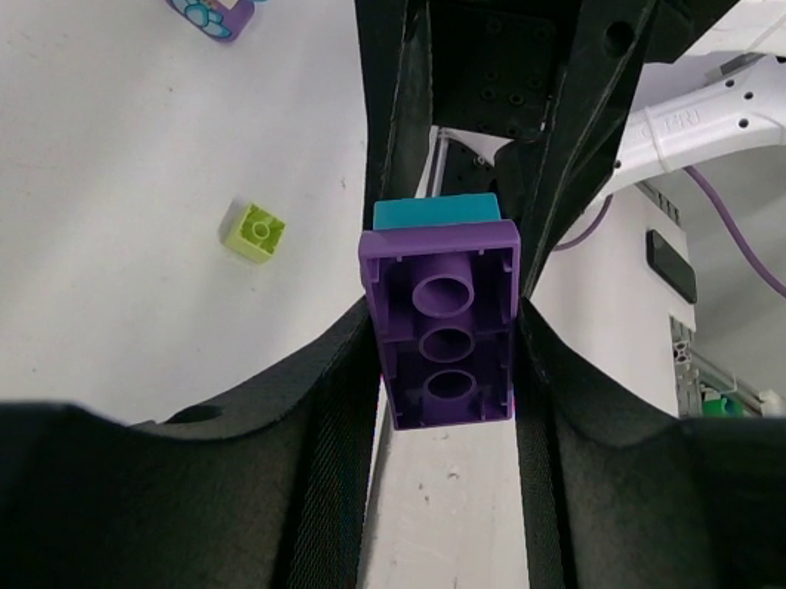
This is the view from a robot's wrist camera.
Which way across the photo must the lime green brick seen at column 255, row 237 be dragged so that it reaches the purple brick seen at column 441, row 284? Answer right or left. right
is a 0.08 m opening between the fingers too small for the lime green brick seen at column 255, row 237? no
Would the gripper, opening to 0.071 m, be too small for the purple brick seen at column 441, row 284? no
